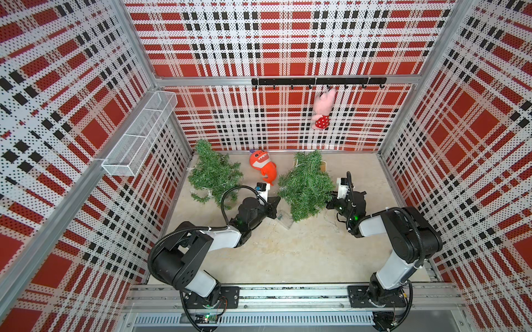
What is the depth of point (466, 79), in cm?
71.8
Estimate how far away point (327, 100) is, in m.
0.929
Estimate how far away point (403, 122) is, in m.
1.070
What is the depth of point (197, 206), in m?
0.997
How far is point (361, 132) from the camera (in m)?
1.181
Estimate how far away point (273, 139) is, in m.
1.246
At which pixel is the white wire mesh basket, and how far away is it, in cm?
(159, 106), 90.0 cm
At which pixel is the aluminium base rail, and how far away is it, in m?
(433, 310), 0.758 m
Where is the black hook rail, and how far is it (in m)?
(363, 81), 0.900 m
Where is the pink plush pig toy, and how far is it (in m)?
(322, 108), 0.953 m
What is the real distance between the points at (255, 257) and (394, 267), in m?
0.517
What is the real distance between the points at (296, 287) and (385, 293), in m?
0.306
